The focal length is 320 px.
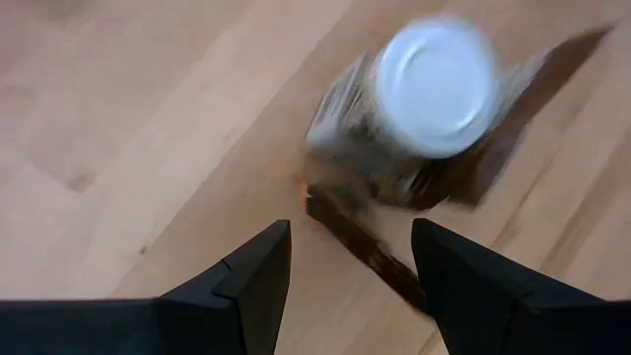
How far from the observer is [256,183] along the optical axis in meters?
0.195

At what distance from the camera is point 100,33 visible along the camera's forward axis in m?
0.173

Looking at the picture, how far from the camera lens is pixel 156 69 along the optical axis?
7.10 inches

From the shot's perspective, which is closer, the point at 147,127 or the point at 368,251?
the point at 147,127

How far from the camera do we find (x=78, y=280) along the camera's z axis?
0.173 meters

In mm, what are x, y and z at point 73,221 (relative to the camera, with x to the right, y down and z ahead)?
(-133, 22, 172)

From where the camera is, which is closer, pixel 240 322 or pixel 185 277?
pixel 240 322

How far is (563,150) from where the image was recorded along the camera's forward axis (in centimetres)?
25.1

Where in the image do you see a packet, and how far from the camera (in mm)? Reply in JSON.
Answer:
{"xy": [370, 250], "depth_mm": 213}

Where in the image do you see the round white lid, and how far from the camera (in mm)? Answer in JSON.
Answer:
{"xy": [437, 86], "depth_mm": 103}

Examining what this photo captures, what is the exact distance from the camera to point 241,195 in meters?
0.193

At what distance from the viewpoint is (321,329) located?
20.6 cm

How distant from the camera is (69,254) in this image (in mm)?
172

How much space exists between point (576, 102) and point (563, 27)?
0.059 metres

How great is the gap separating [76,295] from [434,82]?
8.14 inches

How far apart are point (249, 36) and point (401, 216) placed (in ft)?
0.495

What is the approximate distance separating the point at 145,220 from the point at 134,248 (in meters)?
0.017

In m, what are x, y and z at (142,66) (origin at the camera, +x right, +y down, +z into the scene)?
(-0.099, -0.064, 0.179)

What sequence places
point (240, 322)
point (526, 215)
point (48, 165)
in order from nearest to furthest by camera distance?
point (240, 322)
point (48, 165)
point (526, 215)
